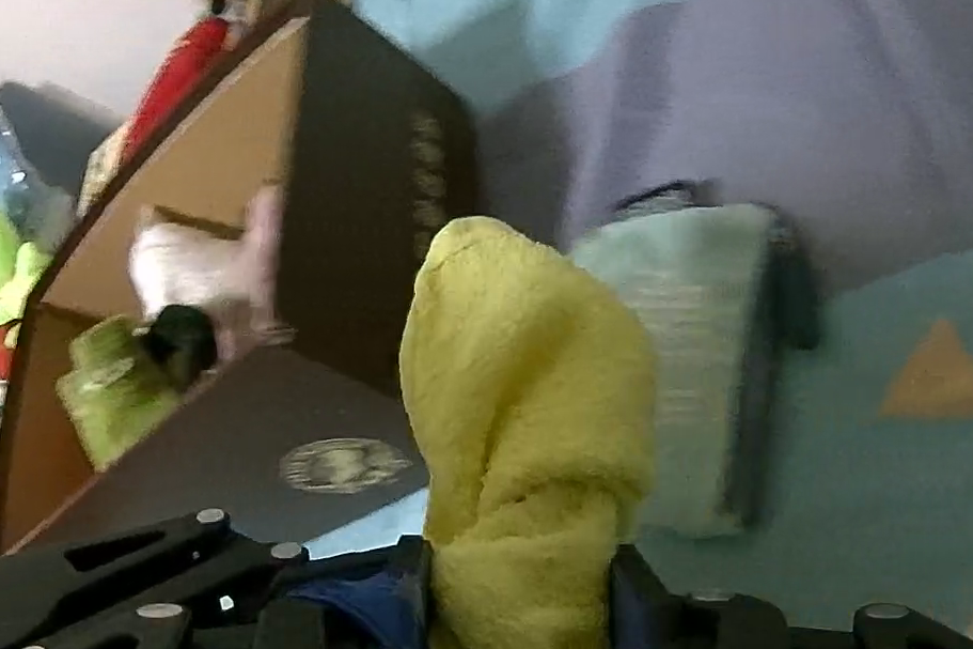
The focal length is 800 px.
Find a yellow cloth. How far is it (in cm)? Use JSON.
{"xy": [524, 397], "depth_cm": 15.3}
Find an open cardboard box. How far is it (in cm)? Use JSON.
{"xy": [225, 151], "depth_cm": 40.0}
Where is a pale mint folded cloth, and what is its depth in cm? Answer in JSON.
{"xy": [695, 354], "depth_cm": 24.0}
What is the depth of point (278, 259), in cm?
22.7
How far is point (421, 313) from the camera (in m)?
0.174
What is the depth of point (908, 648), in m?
0.084
